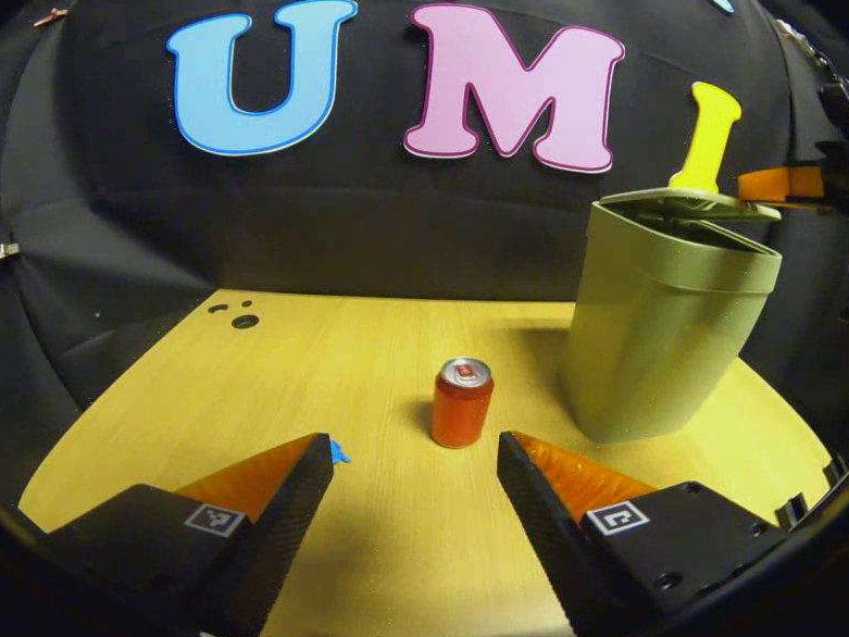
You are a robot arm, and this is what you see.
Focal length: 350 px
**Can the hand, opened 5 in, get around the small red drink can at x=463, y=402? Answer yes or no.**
yes

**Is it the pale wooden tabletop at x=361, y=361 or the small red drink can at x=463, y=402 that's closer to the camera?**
the small red drink can

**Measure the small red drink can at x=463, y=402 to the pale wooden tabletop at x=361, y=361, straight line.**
about 231 mm

